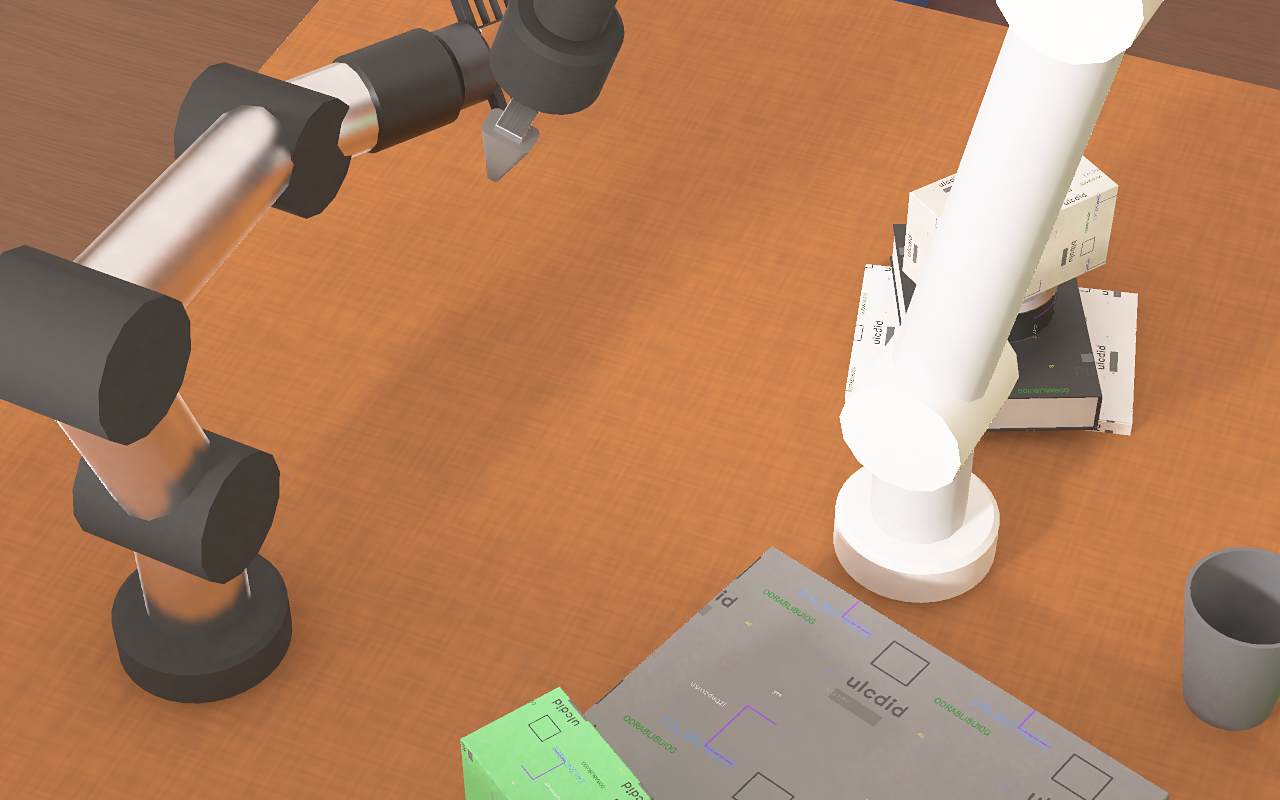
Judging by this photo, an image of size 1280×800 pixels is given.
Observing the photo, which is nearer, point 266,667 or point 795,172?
point 266,667

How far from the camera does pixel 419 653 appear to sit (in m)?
1.563

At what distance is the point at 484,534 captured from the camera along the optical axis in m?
1.635

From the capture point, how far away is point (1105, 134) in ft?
6.342

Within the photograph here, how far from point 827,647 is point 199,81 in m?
0.568

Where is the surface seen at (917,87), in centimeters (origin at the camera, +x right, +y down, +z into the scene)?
(22.0, -24.8, 197.7)

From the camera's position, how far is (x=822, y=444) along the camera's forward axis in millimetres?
1693

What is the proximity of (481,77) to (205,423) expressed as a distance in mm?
307

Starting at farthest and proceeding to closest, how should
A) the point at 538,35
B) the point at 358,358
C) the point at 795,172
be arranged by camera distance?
the point at 795,172 > the point at 358,358 > the point at 538,35

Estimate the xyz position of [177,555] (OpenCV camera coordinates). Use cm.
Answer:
(-26.8, 9.0, 144.2)

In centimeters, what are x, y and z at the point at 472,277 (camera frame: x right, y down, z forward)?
(-12.2, -8.9, 181.7)

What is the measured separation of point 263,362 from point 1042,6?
27.89 inches

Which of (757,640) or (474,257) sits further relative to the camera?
(474,257)

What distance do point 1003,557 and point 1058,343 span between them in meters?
0.171

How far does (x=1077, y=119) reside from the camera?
131.5 cm

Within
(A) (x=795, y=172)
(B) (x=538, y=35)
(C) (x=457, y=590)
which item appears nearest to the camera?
(B) (x=538, y=35)

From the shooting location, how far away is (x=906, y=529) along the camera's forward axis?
5.162ft

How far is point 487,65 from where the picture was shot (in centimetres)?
173.4

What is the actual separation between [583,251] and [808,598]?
16.46 inches

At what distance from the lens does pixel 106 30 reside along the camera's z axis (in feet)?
10.011

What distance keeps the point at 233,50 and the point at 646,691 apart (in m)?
1.736

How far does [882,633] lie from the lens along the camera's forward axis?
1500 millimetres

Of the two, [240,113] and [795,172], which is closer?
[240,113]
